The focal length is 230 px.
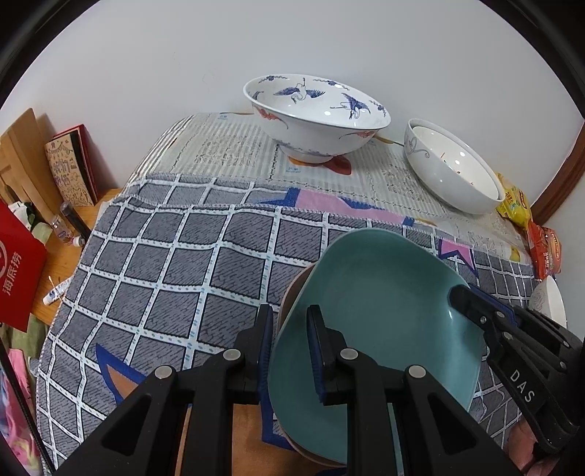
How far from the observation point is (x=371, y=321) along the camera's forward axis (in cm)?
13.6

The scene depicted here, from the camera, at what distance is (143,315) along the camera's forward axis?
0.439 ft

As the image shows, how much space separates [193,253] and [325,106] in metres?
0.286

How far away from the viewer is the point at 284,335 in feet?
0.358

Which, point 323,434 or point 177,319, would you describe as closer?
point 323,434

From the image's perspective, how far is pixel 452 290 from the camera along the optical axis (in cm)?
13.5

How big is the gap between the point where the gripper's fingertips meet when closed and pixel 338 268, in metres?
0.041

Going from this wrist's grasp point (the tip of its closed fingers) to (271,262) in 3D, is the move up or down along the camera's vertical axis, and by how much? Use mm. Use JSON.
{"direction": "up", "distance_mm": 29}

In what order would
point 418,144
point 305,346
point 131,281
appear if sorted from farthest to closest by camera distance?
point 418,144 > point 131,281 > point 305,346

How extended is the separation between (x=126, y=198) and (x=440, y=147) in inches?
19.22

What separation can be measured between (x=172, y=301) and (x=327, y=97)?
336 mm

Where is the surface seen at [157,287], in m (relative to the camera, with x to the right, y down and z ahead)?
(-0.100, 0.025, 0.149)

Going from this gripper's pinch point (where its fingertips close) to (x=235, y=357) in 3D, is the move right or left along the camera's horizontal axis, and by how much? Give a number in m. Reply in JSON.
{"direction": "left", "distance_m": 0.020}

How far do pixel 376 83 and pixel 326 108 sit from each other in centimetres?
10.2

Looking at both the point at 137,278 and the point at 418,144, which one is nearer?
the point at 137,278

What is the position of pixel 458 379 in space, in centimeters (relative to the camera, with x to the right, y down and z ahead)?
(12.0, 8.8, 10.7)

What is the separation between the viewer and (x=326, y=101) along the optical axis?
28.3 cm

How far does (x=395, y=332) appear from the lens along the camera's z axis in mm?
135

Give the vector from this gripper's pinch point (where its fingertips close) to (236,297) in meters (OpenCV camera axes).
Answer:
(-0.036, -0.005, 0.021)

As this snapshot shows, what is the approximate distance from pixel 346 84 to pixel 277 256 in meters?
0.308

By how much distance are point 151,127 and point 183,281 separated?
378mm

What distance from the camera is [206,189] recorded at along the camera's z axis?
0.699ft

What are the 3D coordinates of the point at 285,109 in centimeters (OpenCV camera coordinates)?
(-0.5, -21.3, 28.2)

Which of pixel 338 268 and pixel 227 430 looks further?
pixel 338 268

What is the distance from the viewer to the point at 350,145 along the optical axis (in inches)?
8.43

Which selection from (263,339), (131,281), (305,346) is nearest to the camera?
(263,339)

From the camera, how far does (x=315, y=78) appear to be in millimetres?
263
